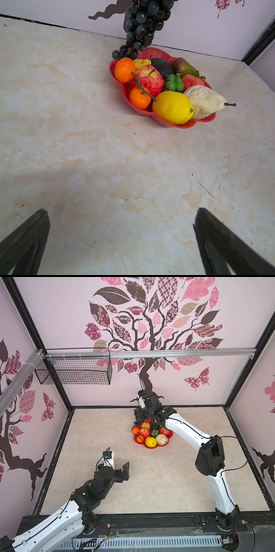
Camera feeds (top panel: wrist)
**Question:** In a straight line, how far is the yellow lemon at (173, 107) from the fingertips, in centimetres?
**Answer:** 22.3

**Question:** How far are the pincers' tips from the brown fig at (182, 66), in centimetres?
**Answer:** 38.1

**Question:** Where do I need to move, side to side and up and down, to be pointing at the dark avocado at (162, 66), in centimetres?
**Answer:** right: 10.3 / up: 5.1

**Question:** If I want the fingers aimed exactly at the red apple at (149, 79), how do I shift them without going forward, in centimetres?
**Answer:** right: 5.8 / up: 3.7

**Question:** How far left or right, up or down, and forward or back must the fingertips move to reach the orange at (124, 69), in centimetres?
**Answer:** right: 0.9 / up: 5.6 / forward: 24.3

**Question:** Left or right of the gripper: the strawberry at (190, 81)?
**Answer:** right

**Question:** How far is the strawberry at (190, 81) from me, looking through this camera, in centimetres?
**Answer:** 35.8

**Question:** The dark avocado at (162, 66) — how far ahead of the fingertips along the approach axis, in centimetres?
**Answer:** 33.8

